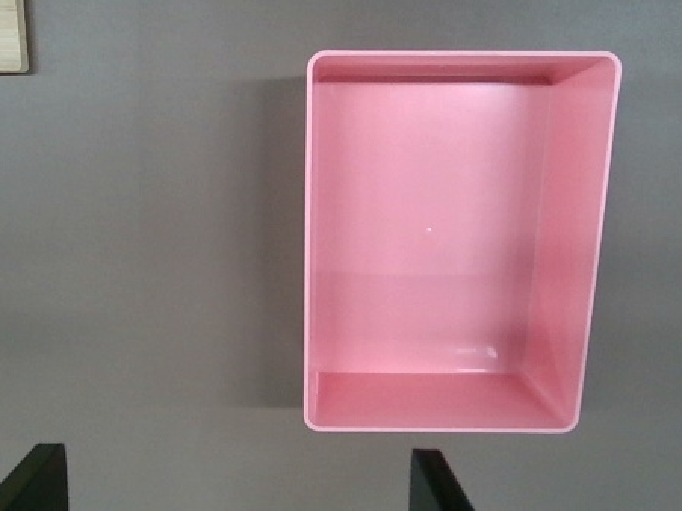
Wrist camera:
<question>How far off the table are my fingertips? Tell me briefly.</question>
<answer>The drop is 42 centimeters.</answer>
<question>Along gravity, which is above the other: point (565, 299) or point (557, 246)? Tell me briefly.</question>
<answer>It's point (565, 299).</answer>
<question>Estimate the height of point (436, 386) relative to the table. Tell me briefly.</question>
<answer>Its height is 3 centimeters.</answer>
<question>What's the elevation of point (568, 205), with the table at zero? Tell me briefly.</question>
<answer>Its height is 5 centimeters.</answer>
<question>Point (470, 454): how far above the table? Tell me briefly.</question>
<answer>Its height is 0 centimeters.</answer>
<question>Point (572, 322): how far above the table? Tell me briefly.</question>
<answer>It's 8 centimeters up.</answer>
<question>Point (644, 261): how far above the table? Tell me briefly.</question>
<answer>It's 0 centimeters up.</answer>
